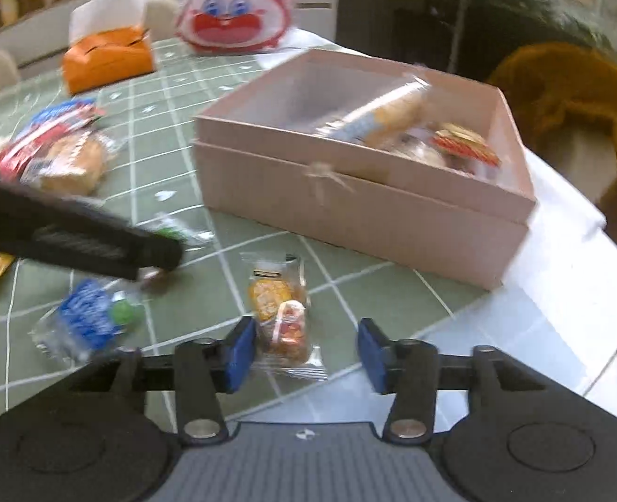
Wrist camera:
depth of the spot at (x=400, y=207): 0.177 m
distance from camera to the spot at (x=546, y=327): 0.172 m
range the spot at (x=356, y=395) to the spot at (x=546, y=327): 0.126 m
the spot at (x=520, y=22) or the spot at (x=356, y=395) farther away: the spot at (x=520, y=22)
estimated depth of the spot at (x=268, y=221): 0.222 m
viewer distance to the spot at (x=413, y=227): 0.182 m
depth to the spot at (x=512, y=152): 0.206 m
